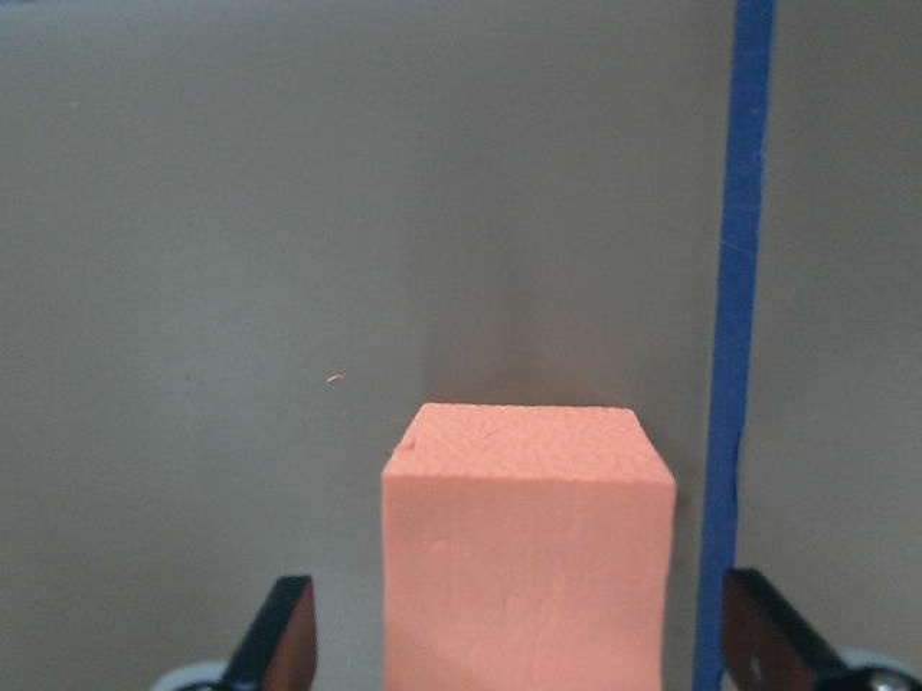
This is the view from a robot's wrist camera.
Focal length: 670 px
The camera's distance to the orange block comes out to 0.136 meters.
In the wrist camera image, pointing straight at the orange block requires the gripper to move up.
